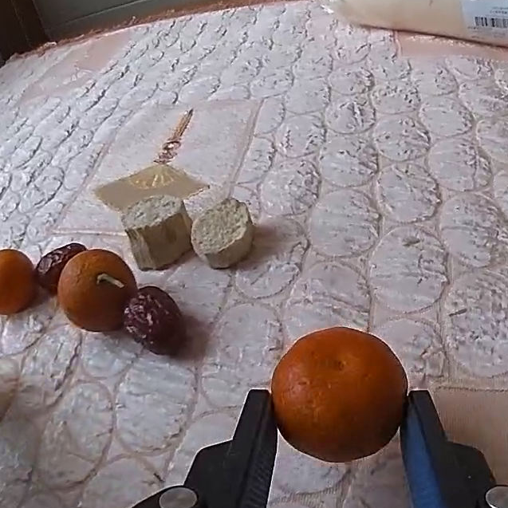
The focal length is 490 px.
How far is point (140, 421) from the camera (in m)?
0.16
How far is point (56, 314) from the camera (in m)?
0.20
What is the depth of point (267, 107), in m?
0.29
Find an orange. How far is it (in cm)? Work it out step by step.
Location: (340, 386)
Edge pixels: (271, 395), (405, 395)
Size in pixels = 405 - 271 = 134 px
True size ≈ 3.2 cm
Distance = focal length · true size / size in pixels = 490 · 3.2 / 134 = 11.7 cm
